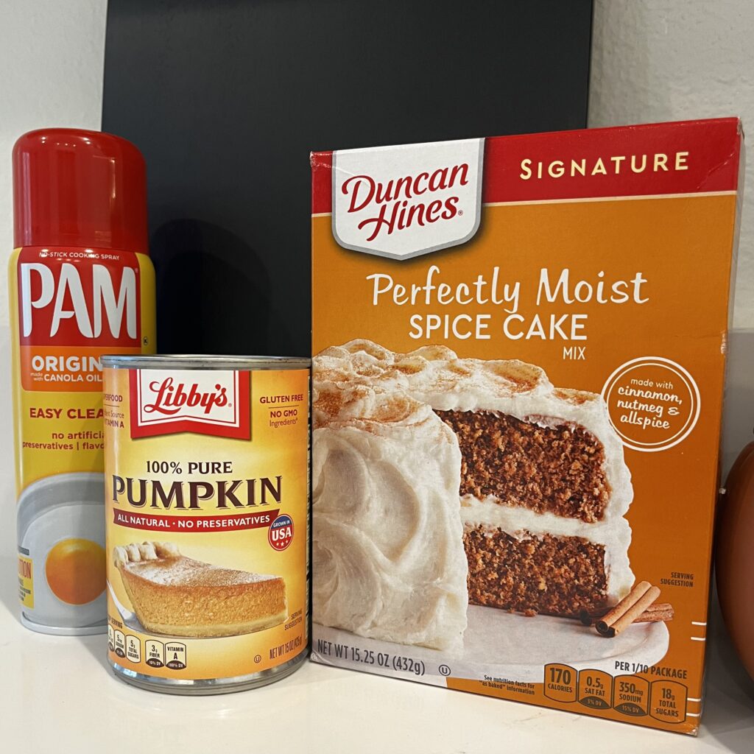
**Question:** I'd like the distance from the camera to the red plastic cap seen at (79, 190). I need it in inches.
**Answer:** ~15.8 inches

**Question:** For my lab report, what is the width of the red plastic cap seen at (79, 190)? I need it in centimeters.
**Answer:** ~5.4 centimeters

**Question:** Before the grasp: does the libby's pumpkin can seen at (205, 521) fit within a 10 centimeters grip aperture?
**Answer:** Yes

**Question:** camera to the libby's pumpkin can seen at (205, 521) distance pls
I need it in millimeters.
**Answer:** ~357 millimeters

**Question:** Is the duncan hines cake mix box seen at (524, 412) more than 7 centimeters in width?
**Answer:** Yes

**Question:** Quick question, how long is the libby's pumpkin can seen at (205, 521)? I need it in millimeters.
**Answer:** ~113 millimeters

